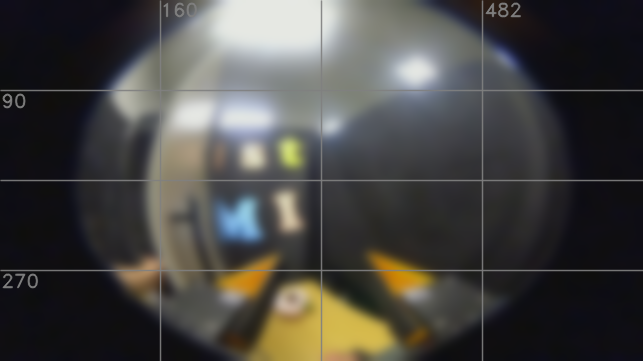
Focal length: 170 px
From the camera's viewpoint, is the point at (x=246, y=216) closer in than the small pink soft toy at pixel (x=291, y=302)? no
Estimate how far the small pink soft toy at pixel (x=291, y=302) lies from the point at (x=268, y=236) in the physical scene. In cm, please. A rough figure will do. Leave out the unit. 53
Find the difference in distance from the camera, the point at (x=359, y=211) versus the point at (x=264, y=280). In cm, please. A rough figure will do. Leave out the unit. 81
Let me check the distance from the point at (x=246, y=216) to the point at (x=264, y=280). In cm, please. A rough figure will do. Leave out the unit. 92
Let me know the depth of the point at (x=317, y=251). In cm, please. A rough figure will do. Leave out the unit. 101
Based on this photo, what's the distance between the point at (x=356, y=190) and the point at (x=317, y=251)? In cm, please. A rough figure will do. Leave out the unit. 54
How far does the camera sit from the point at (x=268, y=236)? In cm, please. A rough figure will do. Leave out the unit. 92
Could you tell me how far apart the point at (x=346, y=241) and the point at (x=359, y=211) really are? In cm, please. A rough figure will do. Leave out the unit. 23
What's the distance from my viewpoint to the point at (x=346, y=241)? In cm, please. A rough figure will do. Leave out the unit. 94
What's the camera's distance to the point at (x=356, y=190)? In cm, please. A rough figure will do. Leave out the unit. 94
